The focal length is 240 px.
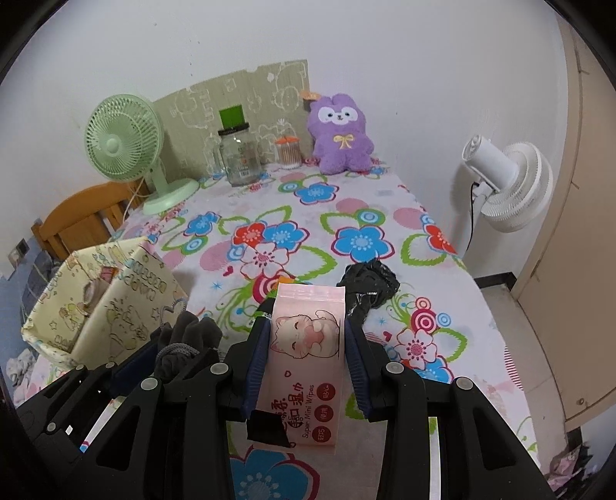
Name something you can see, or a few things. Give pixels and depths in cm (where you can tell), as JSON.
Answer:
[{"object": "crumpled black bag", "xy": [370, 284], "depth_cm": 21.0}, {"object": "box", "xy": [127, 304], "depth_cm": 16.6}, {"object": "white fan", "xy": [508, 184]}]

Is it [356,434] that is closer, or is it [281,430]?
[281,430]

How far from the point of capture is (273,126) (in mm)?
557

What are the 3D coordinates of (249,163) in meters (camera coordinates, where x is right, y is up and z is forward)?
(-0.127, 0.225, 0.488)

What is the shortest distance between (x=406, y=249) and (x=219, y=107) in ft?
1.916

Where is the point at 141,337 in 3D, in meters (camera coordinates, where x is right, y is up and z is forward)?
(-0.156, -0.070, 0.178)

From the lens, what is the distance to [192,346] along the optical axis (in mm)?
131

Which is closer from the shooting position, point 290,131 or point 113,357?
point 113,357

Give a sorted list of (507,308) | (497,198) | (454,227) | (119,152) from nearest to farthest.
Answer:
(119,152) < (497,198) < (454,227) < (507,308)

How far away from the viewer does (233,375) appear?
0.076 m

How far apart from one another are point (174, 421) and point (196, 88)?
0.707 metres

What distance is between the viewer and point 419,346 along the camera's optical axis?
0.189 m

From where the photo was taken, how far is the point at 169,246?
37.3 cm

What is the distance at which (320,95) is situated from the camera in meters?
0.492

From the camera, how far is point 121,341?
0.494 ft

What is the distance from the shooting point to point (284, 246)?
0.322 metres

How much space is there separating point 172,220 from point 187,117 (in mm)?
326

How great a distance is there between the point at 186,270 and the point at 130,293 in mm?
144
